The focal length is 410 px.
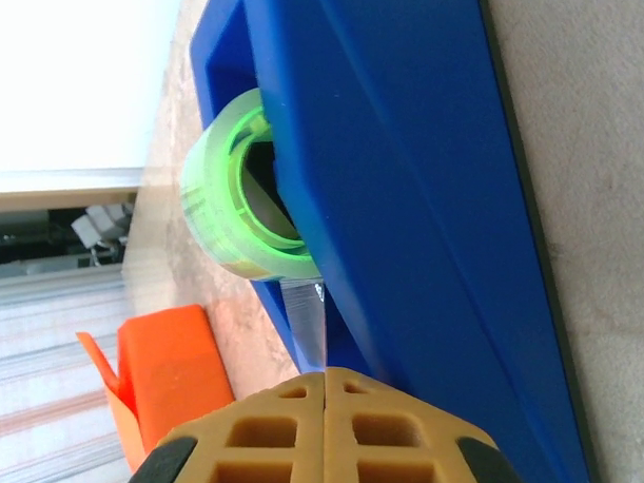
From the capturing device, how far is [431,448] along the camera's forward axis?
0.06 m

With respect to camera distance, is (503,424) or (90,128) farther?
(90,128)

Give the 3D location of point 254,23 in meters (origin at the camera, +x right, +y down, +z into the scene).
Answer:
(-0.014, -0.045, 0.084)

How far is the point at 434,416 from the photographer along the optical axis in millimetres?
70

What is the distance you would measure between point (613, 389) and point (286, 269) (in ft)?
0.27

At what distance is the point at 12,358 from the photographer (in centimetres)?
76.8

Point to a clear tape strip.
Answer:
(307, 321)

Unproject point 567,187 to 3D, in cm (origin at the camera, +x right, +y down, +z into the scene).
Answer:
(6.1, -1.3, 10.0)

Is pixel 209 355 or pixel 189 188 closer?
pixel 189 188

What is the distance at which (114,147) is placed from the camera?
2.005ft

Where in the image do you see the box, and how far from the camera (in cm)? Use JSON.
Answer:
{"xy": [170, 373], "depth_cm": 32.8}

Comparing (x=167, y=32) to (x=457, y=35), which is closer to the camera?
(x=457, y=35)

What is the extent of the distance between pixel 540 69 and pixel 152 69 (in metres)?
0.50

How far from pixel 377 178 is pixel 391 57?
0.089 feet

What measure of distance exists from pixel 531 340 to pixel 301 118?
0.236 feet

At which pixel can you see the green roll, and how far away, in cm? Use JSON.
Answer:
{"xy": [238, 194], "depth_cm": 8.4}

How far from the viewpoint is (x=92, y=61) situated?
45.7 centimetres

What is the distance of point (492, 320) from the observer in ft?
0.29

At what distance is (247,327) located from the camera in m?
0.30

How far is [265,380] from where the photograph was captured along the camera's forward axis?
11.05 inches
